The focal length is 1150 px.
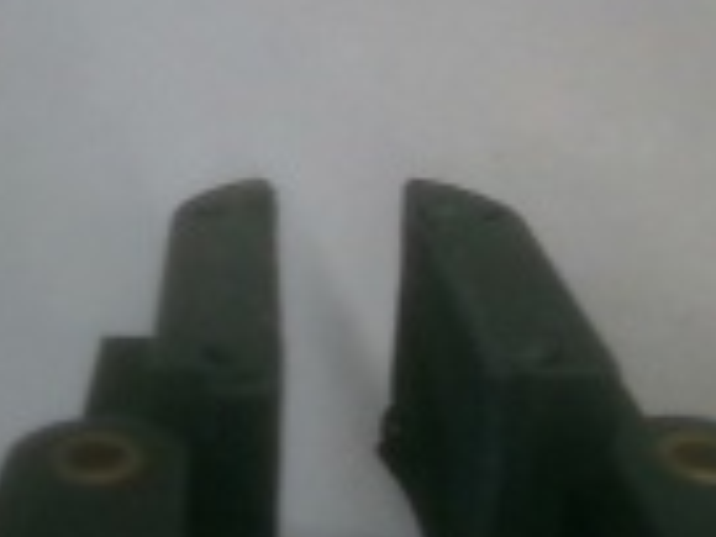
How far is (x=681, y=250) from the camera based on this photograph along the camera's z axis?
0.136 metres

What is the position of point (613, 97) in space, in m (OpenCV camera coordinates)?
(0.030, -0.021, 0.141)

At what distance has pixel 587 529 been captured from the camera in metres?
0.074

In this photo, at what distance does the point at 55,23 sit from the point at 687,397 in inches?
3.58

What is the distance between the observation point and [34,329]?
13.6cm

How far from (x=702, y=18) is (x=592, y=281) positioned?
0.121 feet

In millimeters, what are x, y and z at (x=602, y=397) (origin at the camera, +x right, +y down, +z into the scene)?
(16, 8, 77)

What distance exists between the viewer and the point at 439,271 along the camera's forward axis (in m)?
0.087

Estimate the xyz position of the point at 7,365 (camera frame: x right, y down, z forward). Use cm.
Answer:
(-4.2, 1.2, 13.5)

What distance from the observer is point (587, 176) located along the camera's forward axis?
139mm

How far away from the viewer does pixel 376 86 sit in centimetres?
14.3

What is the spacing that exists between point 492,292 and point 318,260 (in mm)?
55

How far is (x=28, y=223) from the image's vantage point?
140mm

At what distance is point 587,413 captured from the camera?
0.077m

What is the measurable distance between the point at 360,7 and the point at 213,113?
23 mm

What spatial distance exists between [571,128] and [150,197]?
5.2 cm

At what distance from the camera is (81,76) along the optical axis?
0.146 meters
